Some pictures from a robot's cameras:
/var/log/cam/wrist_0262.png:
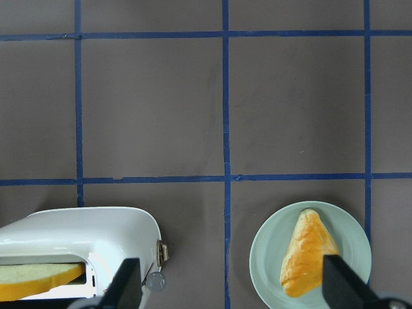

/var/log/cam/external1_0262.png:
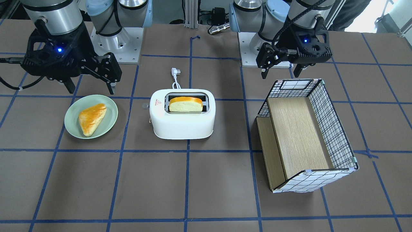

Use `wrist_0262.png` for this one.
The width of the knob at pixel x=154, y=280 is 0.9 inches.
